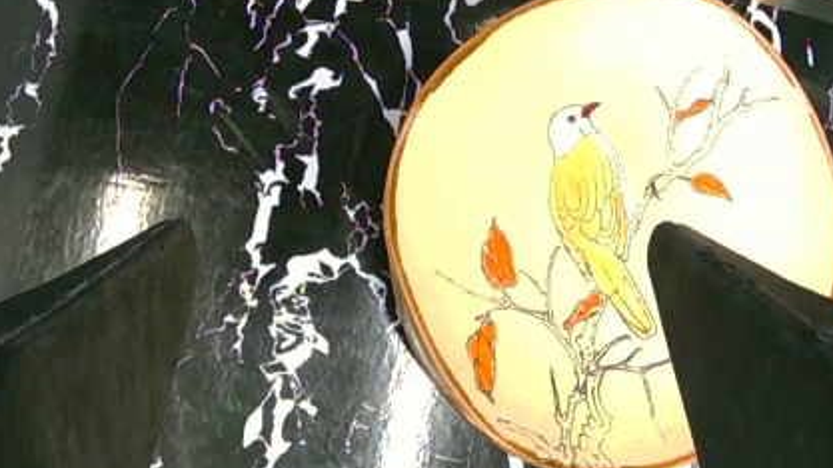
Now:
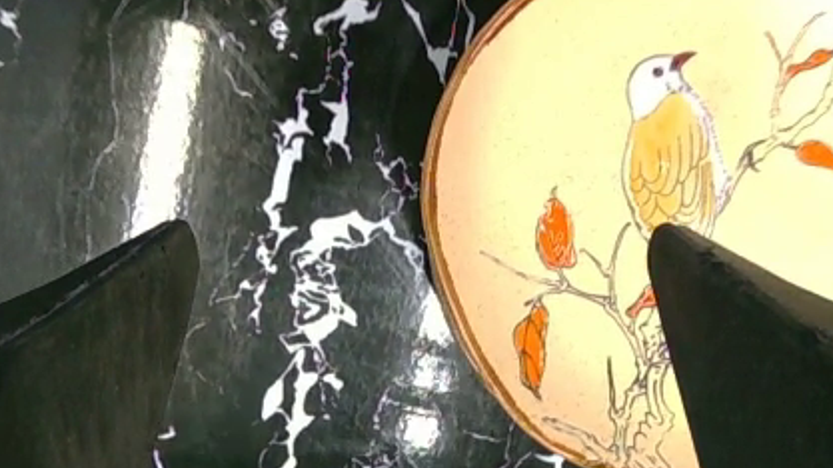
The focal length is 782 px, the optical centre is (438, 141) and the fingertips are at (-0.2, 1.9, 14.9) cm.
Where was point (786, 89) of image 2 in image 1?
[676, 131]
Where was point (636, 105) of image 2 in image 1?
[556, 146]
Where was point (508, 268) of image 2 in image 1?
[460, 287]
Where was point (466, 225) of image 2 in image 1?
[422, 247]
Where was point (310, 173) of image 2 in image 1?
[286, 216]
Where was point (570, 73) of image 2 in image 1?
[501, 118]
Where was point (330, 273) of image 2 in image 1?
[304, 305]
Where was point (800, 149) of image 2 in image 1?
[693, 180]
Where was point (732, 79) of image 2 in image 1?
[631, 124]
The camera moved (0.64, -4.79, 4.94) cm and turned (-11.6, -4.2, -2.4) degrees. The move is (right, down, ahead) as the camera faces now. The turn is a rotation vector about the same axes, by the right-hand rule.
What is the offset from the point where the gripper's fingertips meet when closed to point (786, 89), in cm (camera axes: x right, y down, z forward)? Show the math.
In image 1: (676, 131)
Lens distortion: small
With the camera's turn undone = (676, 131) rotated by (11.6, 4.2, 2.4) degrees = (750, -21)
Parallax in y = -21 - 89 = -110 px
Pixels from centre = -21 - 141 = -162 px
Depth = (focal length · move down - pixels from centre · move ahead) / parallax = (782 · (-4.79) - (-162) · 4.94) / (-110) = (-3745.78 - (-800.28)) / (-110) = -2945.5 / (-110) = 26.8 cm
Right of the camera = (x - centre x) · depth / focal length = (786 - 438) · 26.8 / 782 = 11.9 cm
Down from the camera = (y - centre y) · depth / focal length = (89 - 141) · 26.8 / 782 = -1.8 cm
Offset = (right, down, depth) - fingertips = (11.9, -1.8, 26.8) - (-0.2, 1.9, 14.9) = (12.1, -3.7, 11.9) cm
Between the fingers? no
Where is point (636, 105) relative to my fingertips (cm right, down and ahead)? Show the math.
In image 1: (556, 146)
Lens distortion: small
With the camera's turn undone = (556, 146) rotated by (11.6, 4.2, 2.4) degrees = (621, -9)
Parallax in y = -9 - 105 = -114 px
Pixels from centre = -9 - 141 = -150 px
Depth = (focal length · move down - pixels from centre · move ahead) / parallax = (782 · (-4.79) - (-150) · 4.94) / (-114) = (-3745.78 - (-741)) / (-114) = -3004.78 / (-114) = 26.4 cm
Right of the camera = (x - centre x) · depth / focal length = (636 - 438) · 26.4 / 782 = 6.7 cm
Down from the camera = (y - centre y) · depth / focal length = (105 - 141) · 26.4 / 782 = -1.2 cm
Offset = (right, down, depth) - fingertips = (6.7, -1.2, 26.4) - (-0.2, 1.9, 14.9) = (6.9, -3.1, 11.5) cm
Between the fingers? no
